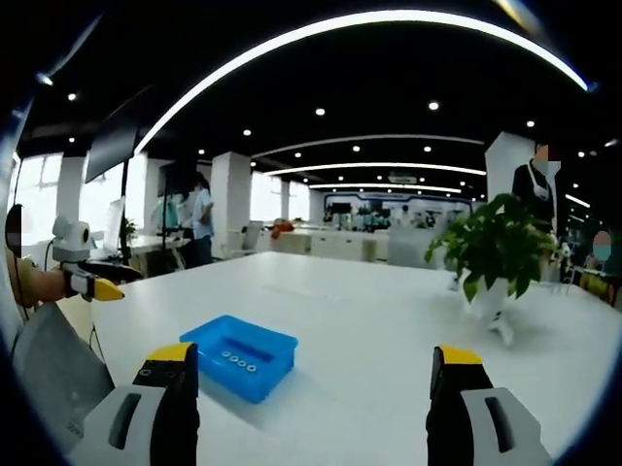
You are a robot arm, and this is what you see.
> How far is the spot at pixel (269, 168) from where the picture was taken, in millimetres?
Approximately 5134 mm.
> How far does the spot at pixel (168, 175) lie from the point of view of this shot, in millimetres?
Approximately 1510 mm.
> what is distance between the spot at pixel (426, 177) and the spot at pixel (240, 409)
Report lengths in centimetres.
Approximately 575.9 cm.
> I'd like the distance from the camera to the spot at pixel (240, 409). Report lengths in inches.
Approximately 7.7 in.
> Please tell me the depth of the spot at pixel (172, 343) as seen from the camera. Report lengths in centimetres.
Approximately 30.8 cm.
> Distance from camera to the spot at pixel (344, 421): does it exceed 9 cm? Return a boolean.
True
